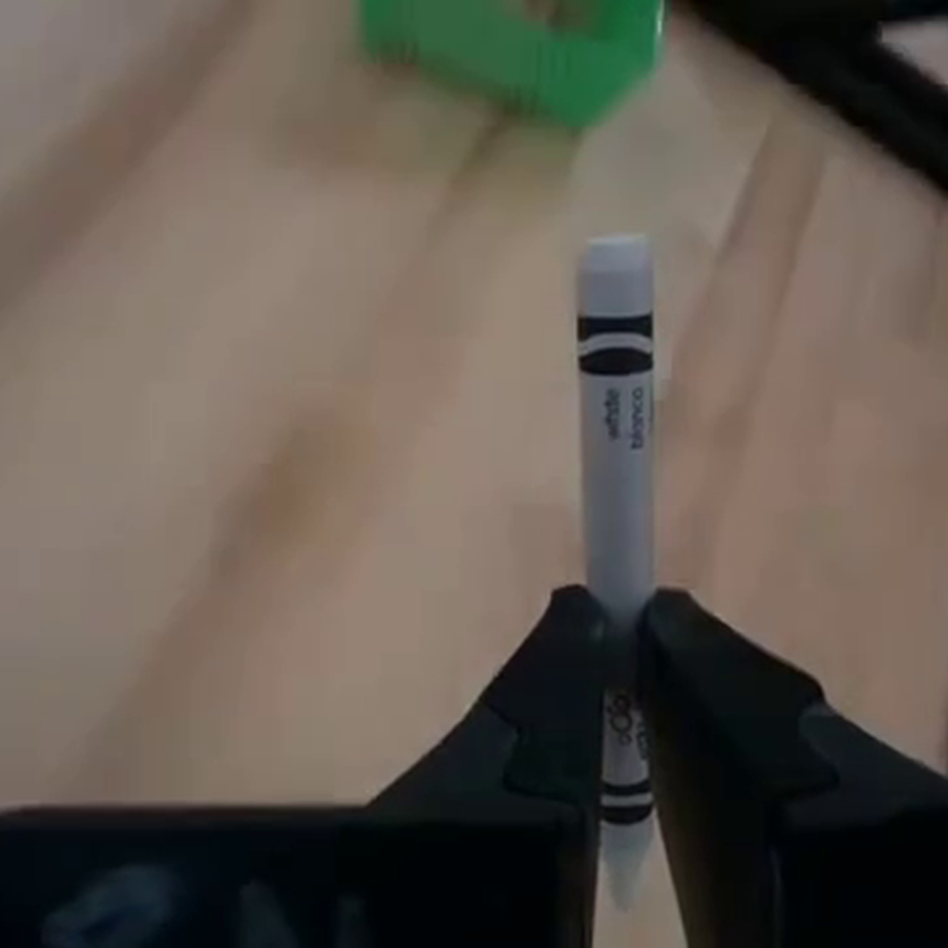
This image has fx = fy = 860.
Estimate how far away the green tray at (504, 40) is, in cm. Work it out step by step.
Real size ~ 12.1 cm
Edge pixels: (412, 65), (654, 65)
Size in pixels = 654 - 412 = 242 px
Depth = focal length * real size / size in pixels = 860 * 12.1 / 242 = 43.0 cm
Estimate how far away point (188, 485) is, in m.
0.32
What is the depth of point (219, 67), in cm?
38.7
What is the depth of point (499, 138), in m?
0.44
